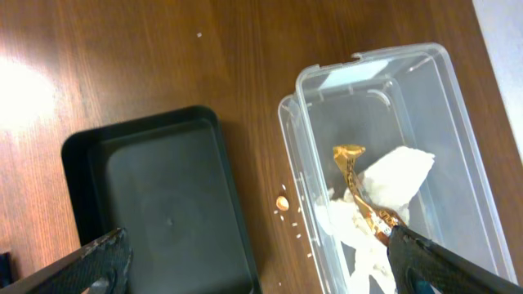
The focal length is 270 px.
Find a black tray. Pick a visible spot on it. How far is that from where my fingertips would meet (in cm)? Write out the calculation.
Where the fingertips would meet: pixel (259, 241), depth ≈ 9.5 cm
Black tray: pixel (149, 176), depth ≈ 35.2 cm
Ahead = object depth - fingertip depth = 35.2 - 9.5 = 25.7 cm
Right of the fingertips ≈ -14.9 cm
Down from the fingertips ≈ 0.5 cm
Straight-line distance = √(ahead² + right² + down²) = √(25.7² + (-14.9)² + 0.5²) = 29.7 cm
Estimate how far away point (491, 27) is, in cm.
42.5
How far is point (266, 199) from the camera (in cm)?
37.0
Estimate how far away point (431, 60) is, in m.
0.320
